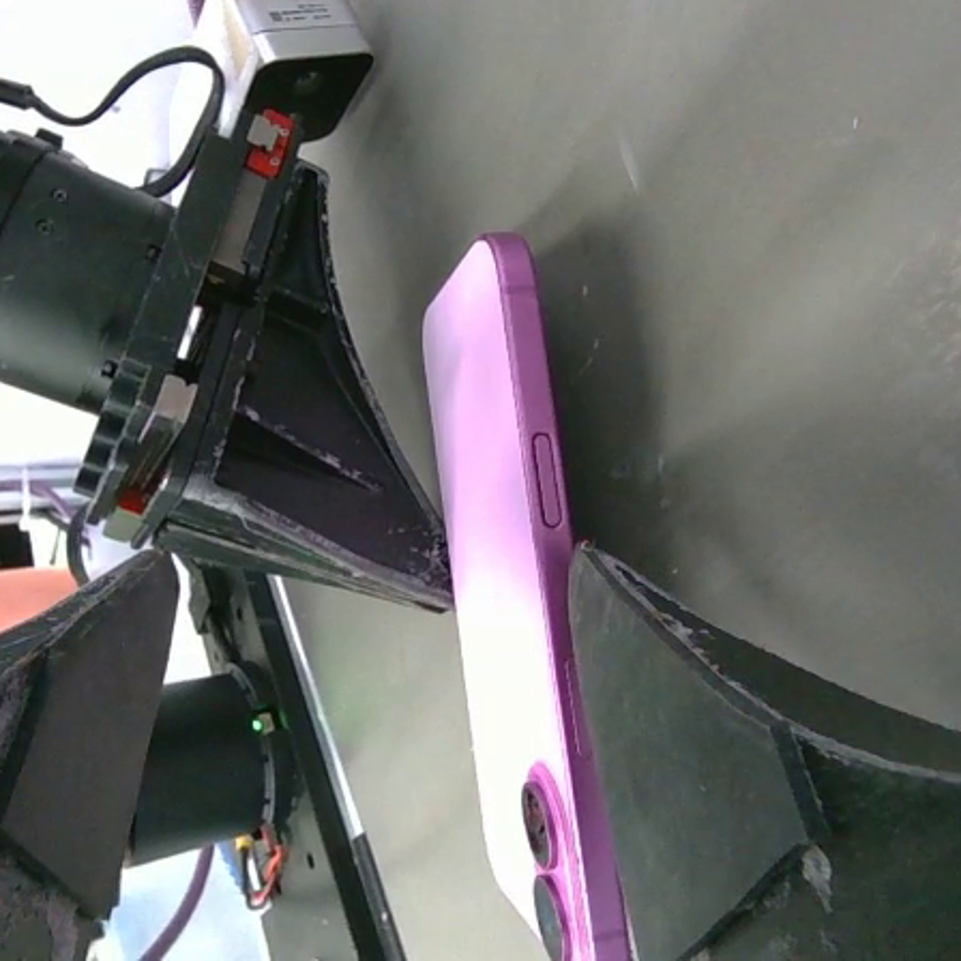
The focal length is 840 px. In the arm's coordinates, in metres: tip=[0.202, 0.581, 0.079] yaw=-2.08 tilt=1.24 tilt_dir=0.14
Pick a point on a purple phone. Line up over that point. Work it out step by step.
Purple phone: at (548, 833)
Spot straight below the gripper: (508, 555)
Gap right in the image ≈ 0.015 m
Gap up in the image ≈ -0.049 m
Image right, in the arm's axes = (cos(yaw), sin(yaw)) = (cos(-2.08), sin(-2.08)) = (-0.487, -0.873)
Image up, in the arm's axes = (-sin(yaw), cos(yaw)) = (0.873, -0.487)
Move = gap right * image right + gap up * image up = 0.015 * (-0.487, -0.873) + (-0.049) * (0.873, -0.487) = (-0.050, 0.011) m
Goal = tip + move = (0.202, 0.581) + (-0.050, 0.011) = (0.152, 0.592) m
Length of the move = sqrt((-0.050)^2 + 0.011^2) = 0.051 m
Already lined up (within 0.02 m)? 0.051 >= 0.02, so no
